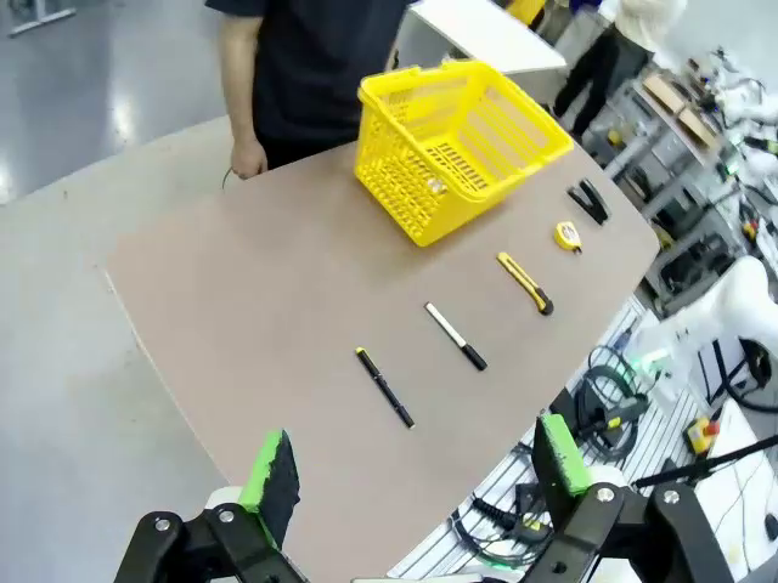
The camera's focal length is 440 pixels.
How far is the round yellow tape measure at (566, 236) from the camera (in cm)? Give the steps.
Actual size ≈ 7.0 cm
Edge pixels: (559, 222), (574, 252)
Apparent size = √((574 - 559)² + (252 - 222)²) = 34 px
Depth = focal length · actual size / apparent size = 440 · 7.0 / 34 = 90.6 cm
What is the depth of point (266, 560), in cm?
8.2
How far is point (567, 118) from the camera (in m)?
2.95
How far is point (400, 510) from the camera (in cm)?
52.9
